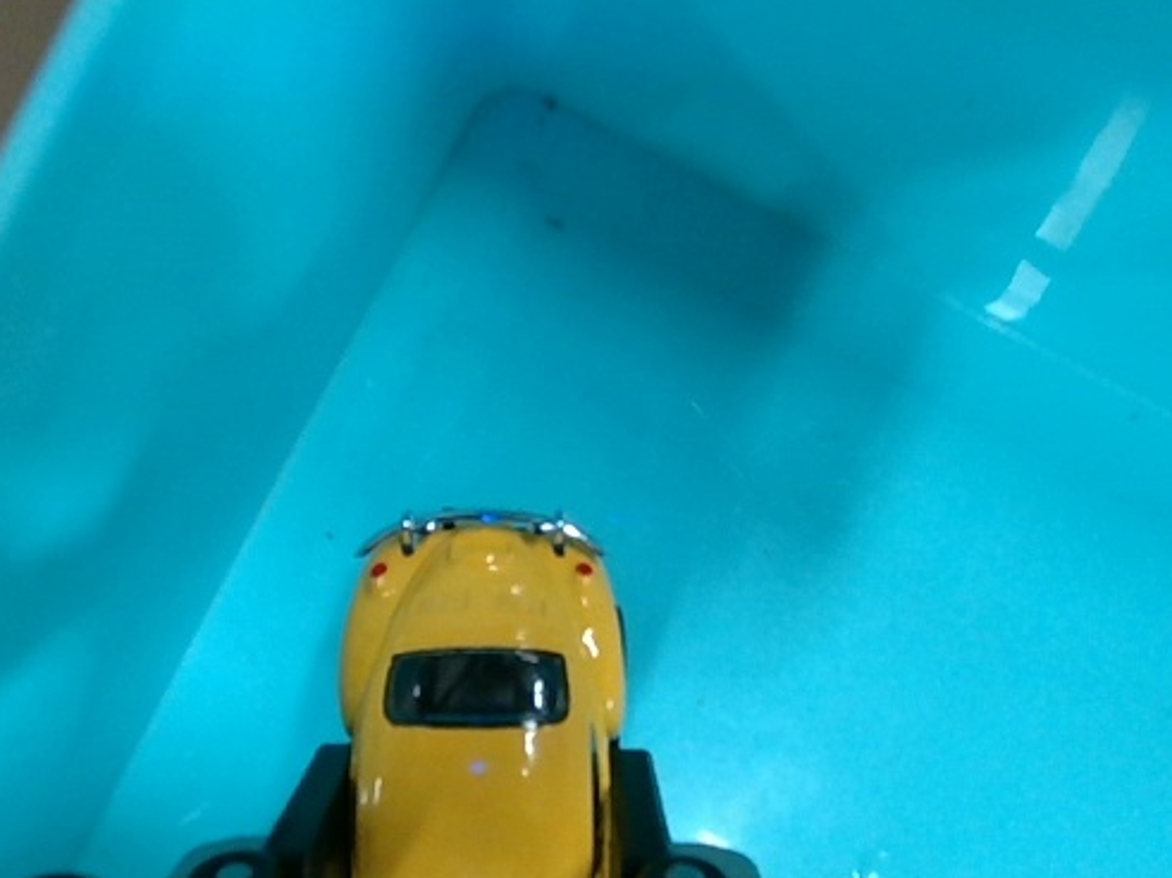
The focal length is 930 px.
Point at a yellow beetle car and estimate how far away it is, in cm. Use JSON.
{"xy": [483, 647], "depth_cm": 13.2}
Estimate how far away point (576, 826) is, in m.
0.13
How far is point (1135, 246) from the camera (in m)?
0.14
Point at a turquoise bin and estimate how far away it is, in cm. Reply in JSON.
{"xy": [839, 246], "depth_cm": 19.0}
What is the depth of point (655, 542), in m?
0.19
